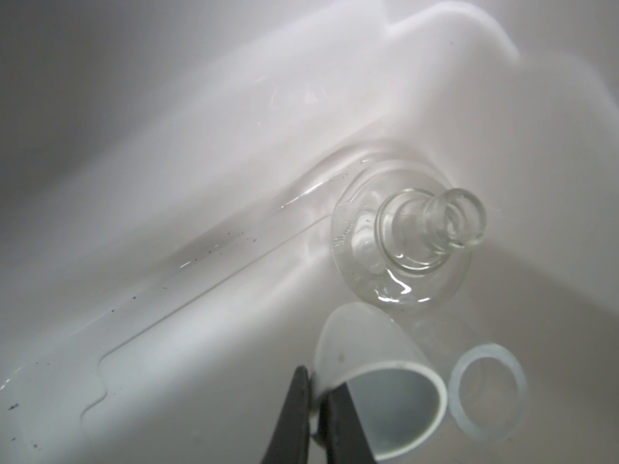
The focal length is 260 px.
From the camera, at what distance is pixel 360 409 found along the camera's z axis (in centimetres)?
9.7

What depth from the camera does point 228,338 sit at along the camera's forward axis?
16.8cm

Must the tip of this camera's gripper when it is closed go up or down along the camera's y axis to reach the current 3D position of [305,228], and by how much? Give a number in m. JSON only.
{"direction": "up", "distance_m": 0.053}

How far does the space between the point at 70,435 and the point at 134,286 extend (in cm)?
8.6

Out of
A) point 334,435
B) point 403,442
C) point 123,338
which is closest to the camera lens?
point 334,435

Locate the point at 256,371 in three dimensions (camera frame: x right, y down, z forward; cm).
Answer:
(-3.4, 8.4, 16.8)

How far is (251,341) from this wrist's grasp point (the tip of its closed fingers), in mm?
87

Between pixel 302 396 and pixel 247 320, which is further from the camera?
pixel 247 320

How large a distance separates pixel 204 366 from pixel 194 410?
2.5 centimetres

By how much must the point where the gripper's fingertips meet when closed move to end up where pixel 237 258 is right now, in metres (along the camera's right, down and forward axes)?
(-0.049, -0.035, 0.078)

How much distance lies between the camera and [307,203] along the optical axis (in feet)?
0.586

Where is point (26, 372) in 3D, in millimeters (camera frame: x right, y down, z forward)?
(-167, 77, 158)

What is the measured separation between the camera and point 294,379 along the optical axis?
0.285 ft

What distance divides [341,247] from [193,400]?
130 millimetres

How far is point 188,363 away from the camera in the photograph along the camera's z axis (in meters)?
0.165

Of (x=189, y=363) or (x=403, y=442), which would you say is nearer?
(x=403, y=442)

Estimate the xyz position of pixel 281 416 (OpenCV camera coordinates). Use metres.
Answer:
(-0.008, 0.047, 0.071)

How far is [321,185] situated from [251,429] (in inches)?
6.07

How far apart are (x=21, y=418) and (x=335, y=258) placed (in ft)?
0.668

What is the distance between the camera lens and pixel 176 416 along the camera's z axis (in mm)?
162

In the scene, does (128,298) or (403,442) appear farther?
(128,298)

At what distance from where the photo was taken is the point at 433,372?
3.29 inches

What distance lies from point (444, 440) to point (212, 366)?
0.164m

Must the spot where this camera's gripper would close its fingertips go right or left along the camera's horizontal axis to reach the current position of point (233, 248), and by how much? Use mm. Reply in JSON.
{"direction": "left", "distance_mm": 51}

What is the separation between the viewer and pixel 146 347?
0.163 m

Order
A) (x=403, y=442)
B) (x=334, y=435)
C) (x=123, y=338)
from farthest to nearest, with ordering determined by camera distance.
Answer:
(x=123, y=338) > (x=403, y=442) > (x=334, y=435)

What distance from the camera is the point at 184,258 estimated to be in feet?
0.553
